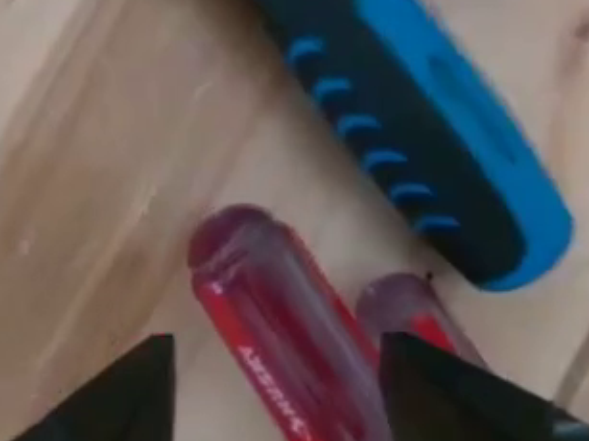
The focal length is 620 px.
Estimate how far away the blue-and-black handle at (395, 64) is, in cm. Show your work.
Real span ≈ 3.1 cm
Edges: (327, 119), (441, 29)
Span in pixels = √((441 - 327)² + (119 - 29)²) = 145 px
Depth = focal length × real span / span in pixels = 620 × 3.1 / 145 = 13.3 cm
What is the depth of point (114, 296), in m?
0.15
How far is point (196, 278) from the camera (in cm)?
14.0
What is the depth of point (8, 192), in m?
0.15
